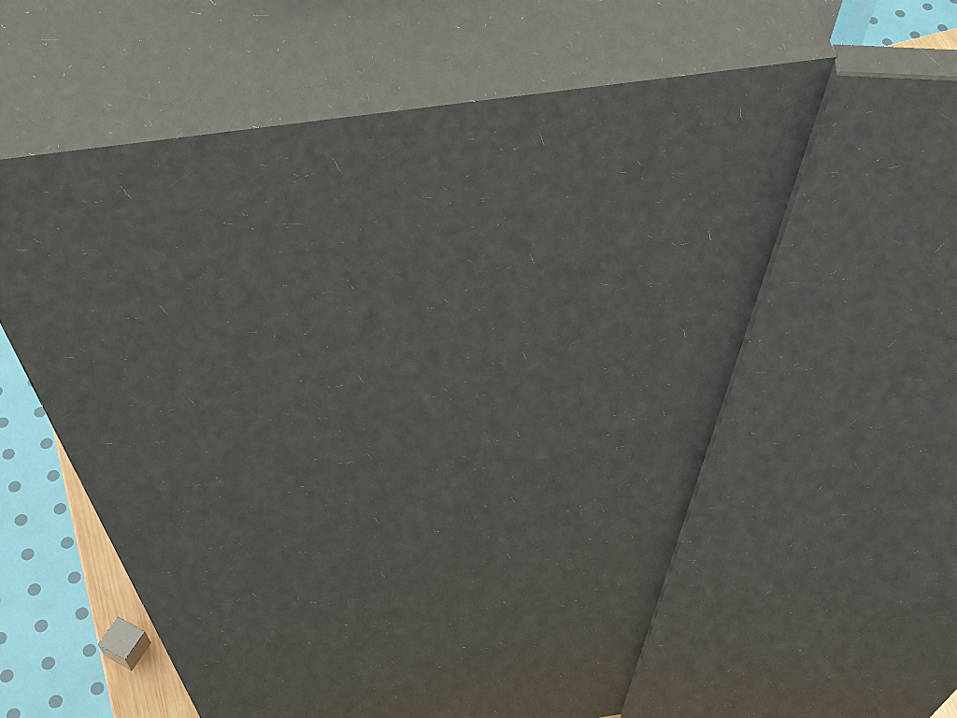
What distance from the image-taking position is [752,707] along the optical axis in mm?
1020

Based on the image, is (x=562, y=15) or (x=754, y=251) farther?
(x=754, y=251)

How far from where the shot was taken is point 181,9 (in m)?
0.473

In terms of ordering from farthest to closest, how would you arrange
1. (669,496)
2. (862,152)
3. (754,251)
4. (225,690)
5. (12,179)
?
(225,690), (669,496), (754,251), (862,152), (12,179)

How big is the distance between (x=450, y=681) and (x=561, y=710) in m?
0.134

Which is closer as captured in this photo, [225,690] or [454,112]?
[454,112]

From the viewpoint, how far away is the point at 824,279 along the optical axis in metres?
0.562

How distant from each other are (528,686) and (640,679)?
0.079 metres

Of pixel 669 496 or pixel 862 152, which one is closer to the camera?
pixel 862 152

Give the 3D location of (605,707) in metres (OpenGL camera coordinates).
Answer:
(0.094, -0.260, -1.047)

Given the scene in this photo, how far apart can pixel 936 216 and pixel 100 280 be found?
1.009 ft

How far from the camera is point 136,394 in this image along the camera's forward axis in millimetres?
567

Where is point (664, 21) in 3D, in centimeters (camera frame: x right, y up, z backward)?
(6.3, 11.4, -47.4)

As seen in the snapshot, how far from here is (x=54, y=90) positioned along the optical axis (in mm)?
454

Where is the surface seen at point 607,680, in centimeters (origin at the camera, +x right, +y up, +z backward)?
(9.2, -22.7, -99.2)

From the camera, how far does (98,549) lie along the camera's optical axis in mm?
1134

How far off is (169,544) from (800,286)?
1.079 ft

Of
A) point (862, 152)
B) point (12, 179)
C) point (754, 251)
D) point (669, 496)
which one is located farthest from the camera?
point (669, 496)

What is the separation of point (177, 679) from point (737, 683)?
0.425 m

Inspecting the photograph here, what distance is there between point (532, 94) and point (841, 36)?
4.416ft

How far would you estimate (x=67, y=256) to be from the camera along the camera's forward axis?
1.589 ft

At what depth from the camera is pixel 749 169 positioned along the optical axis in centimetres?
51.0

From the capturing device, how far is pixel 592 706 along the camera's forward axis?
1039 mm
